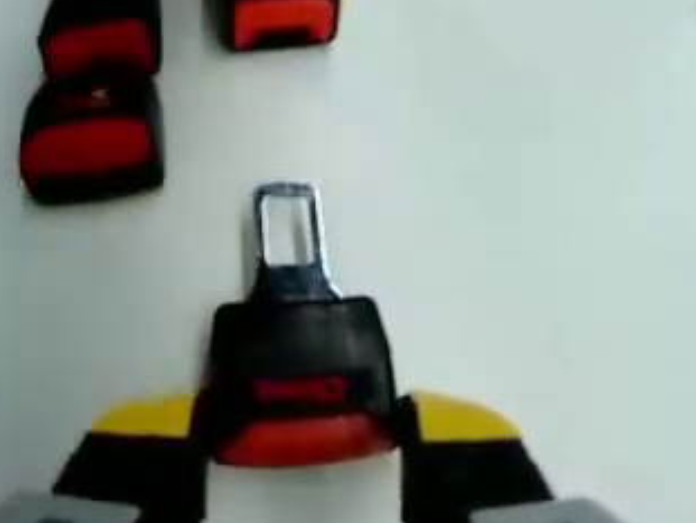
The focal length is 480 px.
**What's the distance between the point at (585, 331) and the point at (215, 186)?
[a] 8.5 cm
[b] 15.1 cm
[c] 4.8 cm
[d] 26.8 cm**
[b]

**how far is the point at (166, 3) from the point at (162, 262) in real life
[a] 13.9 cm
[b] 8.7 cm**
[a]

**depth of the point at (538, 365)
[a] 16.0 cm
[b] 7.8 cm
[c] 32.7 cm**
[a]

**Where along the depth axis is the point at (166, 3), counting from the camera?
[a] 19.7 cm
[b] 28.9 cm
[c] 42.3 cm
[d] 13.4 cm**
[a]

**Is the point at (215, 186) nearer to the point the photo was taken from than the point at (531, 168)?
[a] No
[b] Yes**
[b]

